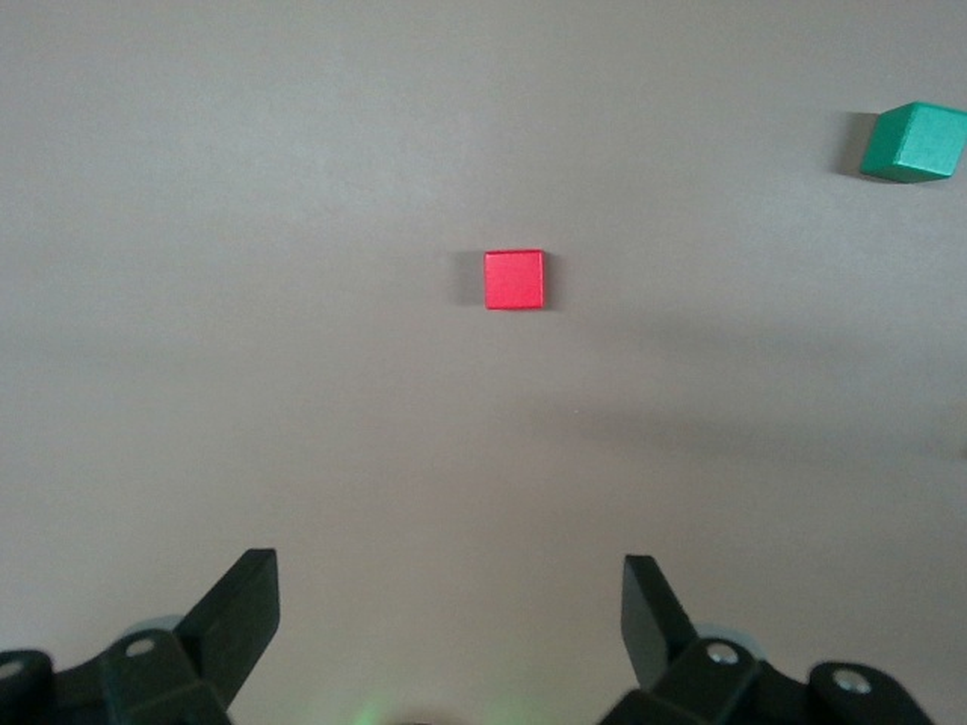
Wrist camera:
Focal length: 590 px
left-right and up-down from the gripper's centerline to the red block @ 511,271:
Right by 3.0cm, then up by 11.6cm
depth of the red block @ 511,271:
50.1cm
